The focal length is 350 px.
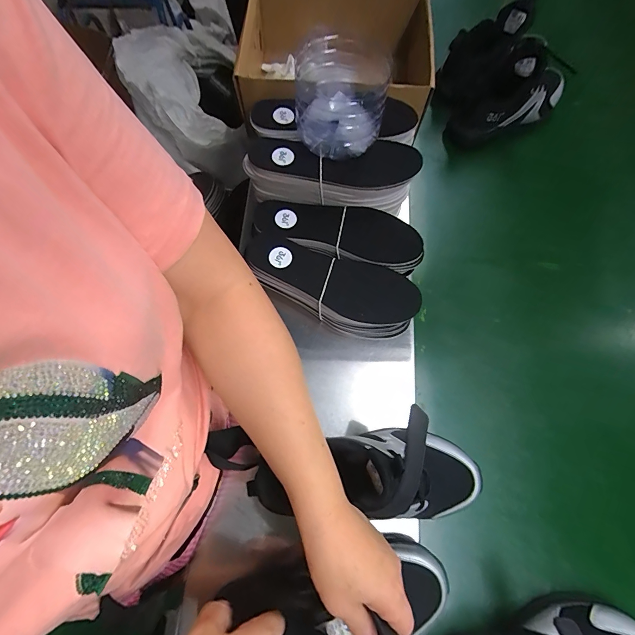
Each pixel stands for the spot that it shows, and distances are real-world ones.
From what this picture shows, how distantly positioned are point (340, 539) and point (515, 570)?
273mm

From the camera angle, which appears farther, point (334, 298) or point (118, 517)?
point (334, 298)

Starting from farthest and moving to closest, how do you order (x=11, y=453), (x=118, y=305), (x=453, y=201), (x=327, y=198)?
(x=453, y=201) > (x=327, y=198) > (x=118, y=305) > (x=11, y=453)

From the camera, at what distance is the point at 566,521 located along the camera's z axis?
1.318 feet

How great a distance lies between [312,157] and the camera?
43.4cm

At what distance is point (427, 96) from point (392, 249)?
0.711 feet

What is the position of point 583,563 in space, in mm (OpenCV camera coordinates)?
(289, 267, 385)

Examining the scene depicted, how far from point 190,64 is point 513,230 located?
1.001 m

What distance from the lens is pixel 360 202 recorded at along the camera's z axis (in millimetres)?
450

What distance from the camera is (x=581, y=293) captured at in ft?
1.724

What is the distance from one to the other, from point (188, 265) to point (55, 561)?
176mm

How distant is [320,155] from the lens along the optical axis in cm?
43.4

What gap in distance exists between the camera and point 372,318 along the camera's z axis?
1.302 ft

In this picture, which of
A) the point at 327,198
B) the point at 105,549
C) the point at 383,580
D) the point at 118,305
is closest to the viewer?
the point at 118,305

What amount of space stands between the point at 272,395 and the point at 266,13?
62.4 centimetres

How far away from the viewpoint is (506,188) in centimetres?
60.2

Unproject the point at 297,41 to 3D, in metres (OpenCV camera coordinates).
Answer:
(-0.031, -0.433, 0.556)

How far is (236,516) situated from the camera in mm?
471

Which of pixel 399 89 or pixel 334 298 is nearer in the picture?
pixel 334 298

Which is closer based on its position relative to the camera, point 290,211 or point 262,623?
point 262,623

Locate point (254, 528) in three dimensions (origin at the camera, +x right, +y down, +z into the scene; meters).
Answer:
(-0.083, 0.280, 0.470)

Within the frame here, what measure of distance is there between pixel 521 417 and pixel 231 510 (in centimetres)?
39.5

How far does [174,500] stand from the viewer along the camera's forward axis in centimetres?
24.6
